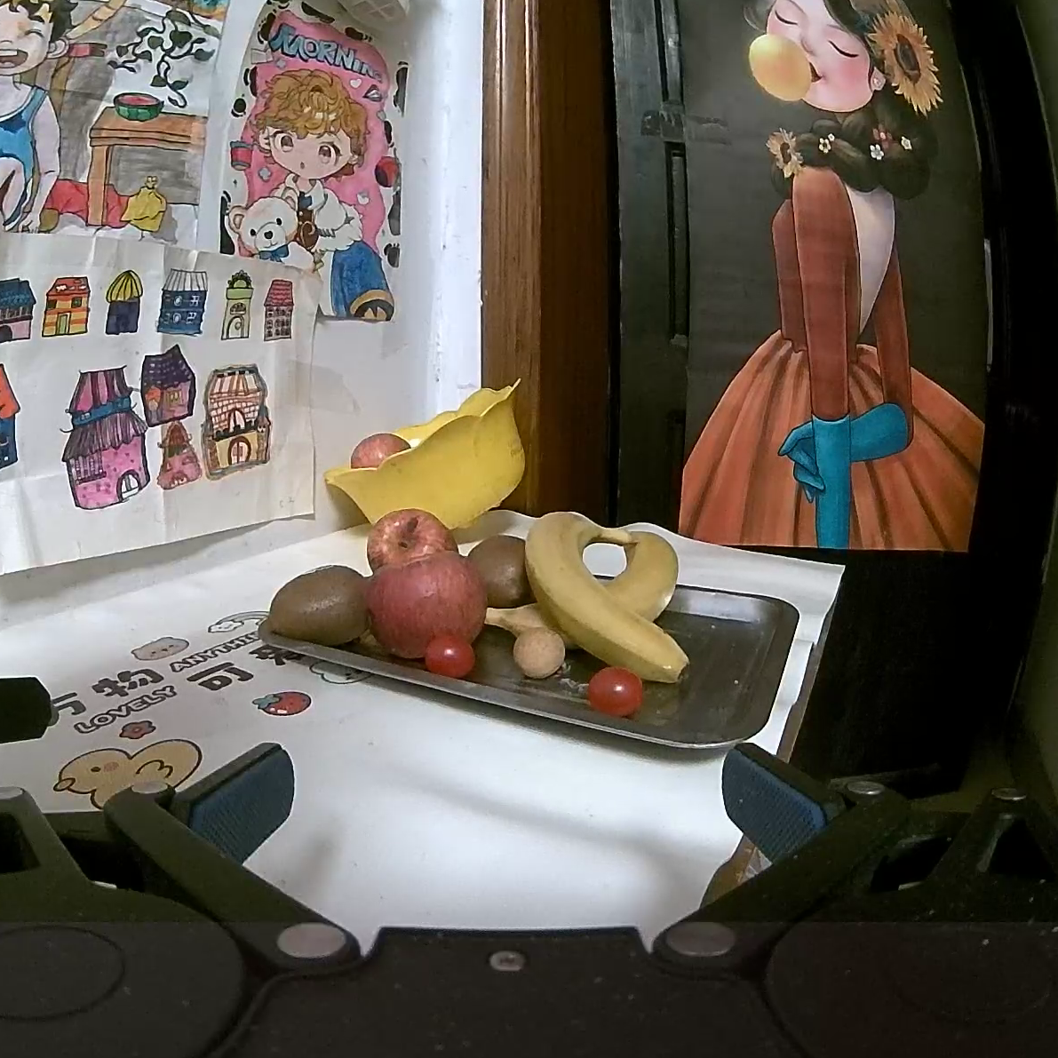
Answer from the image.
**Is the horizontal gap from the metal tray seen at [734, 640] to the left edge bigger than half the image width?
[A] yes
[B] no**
A

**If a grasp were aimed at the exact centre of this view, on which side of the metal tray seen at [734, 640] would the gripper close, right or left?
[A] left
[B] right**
A

